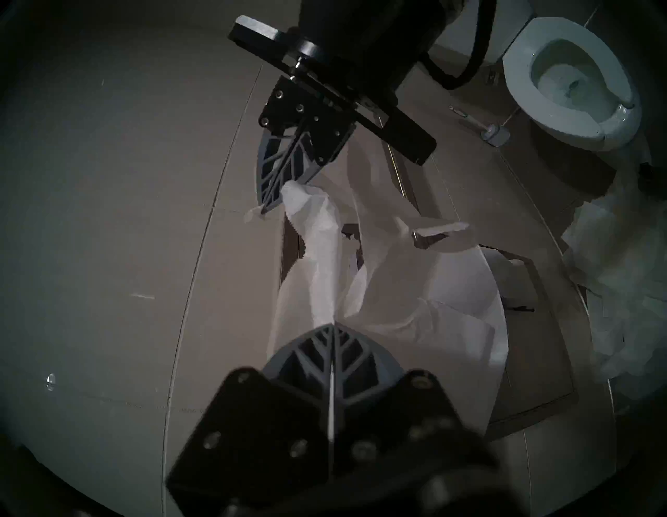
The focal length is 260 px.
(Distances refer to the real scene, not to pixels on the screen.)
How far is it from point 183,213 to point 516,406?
27.42 inches

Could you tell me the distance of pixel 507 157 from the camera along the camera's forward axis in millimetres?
1196

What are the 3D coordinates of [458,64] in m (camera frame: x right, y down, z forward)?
(0.477, -0.743, 0.834)

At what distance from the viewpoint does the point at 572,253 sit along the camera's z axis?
830mm

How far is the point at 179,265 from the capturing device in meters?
0.339

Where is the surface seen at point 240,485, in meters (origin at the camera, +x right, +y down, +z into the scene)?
(-0.019, 0.046, 0.043)

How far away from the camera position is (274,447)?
0.176 feet

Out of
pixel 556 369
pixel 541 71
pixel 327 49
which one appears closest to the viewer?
pixel 327 49

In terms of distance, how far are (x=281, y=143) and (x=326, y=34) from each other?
83 millimetres

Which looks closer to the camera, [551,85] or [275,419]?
[275,419]

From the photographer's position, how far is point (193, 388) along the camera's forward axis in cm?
27.2

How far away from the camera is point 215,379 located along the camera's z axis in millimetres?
287

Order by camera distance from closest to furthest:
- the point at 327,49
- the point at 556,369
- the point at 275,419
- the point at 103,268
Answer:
the point at 275,419 → the point at 327,49 → the point at 103,268 → the point at 556,369

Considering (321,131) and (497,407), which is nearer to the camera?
(321,131)

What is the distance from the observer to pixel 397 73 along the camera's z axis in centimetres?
12.9

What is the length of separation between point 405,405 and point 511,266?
0.608 m

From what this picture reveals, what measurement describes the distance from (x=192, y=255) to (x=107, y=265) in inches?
4.52

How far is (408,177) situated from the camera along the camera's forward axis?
0.703 meters

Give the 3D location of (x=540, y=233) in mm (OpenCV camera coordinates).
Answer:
(831, -108, 916)

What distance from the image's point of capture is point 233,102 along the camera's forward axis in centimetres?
58.0

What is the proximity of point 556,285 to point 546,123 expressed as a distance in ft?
1.722

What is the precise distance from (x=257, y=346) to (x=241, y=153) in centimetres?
38.5

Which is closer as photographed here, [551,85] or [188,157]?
[188,157]
